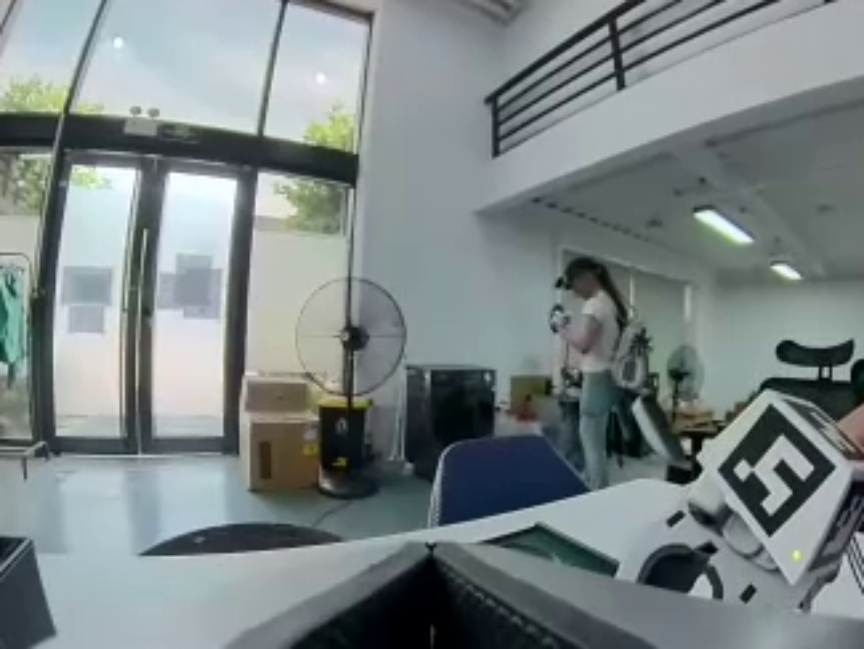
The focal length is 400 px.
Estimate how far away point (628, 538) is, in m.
0.567
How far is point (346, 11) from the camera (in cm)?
356.4
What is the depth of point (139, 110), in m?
2.743
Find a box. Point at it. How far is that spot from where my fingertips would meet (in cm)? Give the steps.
Where the fingertips would meet: at (455, 530), depth: about 11.0 cm
Box: at (280, 442), depth: about 265.8 cm
Ahead = object depth - fingertip depth = 265.8 - 11.0 = 254.8 cm
Right of the fingertips: about -103.0 cm
Down from the fingertips: about 62.2 cm
Distance = sqrt(ahead^2 + right^2 + down^2) = sqrt(254.8^2 + (-103.0)^2 + 62.2^2) = 281.8 cm
